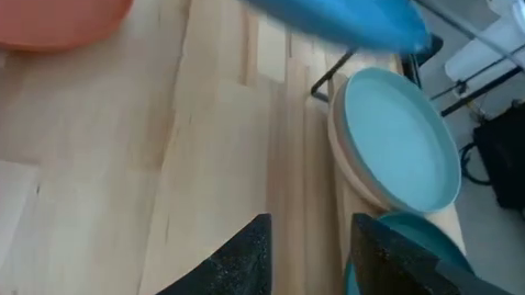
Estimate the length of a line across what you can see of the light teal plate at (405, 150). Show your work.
Physical size ~ 19.2 cm
Edges: (357, 72), (443, 207)
Apparent size = sqrt((443 - 357)**2 + (207 - 72)**2) = 160 px
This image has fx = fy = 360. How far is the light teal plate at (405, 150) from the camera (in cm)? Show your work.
Depth = focal length * physical size / apparent size = 360 * 19.2 / 160 = 43.2 cm
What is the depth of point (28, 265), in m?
0.255
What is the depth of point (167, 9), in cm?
41.6
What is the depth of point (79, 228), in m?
0.281
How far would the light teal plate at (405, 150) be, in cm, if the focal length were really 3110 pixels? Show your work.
Depth = focal length * physical size / apparent size = 3110 * 19.2 / 160 = 373.2 cm
